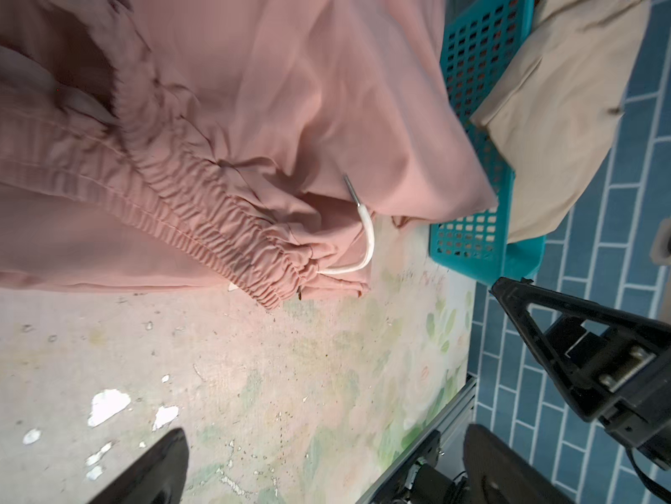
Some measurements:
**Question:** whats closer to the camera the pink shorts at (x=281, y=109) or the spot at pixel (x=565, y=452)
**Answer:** pink shorts at (x=281, y=109)

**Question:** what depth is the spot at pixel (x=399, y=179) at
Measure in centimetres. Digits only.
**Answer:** 19.3

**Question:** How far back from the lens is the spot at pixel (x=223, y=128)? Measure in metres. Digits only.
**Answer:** 0.169

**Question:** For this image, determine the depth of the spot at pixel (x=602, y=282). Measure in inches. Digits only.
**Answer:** 21.1

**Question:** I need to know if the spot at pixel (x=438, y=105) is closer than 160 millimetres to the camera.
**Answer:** No

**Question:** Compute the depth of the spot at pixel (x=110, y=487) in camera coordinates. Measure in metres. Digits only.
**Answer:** 0.063

